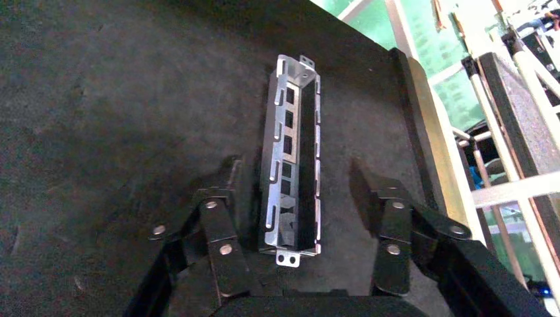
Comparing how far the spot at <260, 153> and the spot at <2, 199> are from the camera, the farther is the spot at <260, 153>.
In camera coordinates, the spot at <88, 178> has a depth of 13 cm.
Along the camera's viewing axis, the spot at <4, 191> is 11 cm out.
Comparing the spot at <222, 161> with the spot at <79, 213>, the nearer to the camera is the spot at <79, 213>.
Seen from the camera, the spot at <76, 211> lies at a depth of 12 cm.
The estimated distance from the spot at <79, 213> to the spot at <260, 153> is 11 cm.
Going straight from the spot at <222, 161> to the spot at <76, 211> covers 8 cm.
